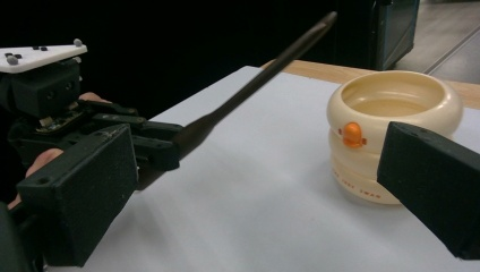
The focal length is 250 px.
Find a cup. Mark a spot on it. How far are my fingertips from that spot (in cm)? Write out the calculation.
Where the fingertips would meet: at (259, 150), depth ~ 11.2 cm
Cup: at (405, 96), depth ~ 23.4 cm
Forward = object depth - fingertip depth = 23.4 - 11.2 = 12.2 cm
Right of the fingertips ~ 15.0 cm
Down from the fingertips ~ -4.4 cm
Straight-line distance = sqrt(forward**2 + right**2 + down**2) = sqrt(12.2**2 + 15.0**2 + (-4.4)**2) = 19.8 cm
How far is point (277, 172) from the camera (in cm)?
30.9
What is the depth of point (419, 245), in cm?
20.2
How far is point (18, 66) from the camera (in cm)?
17.3
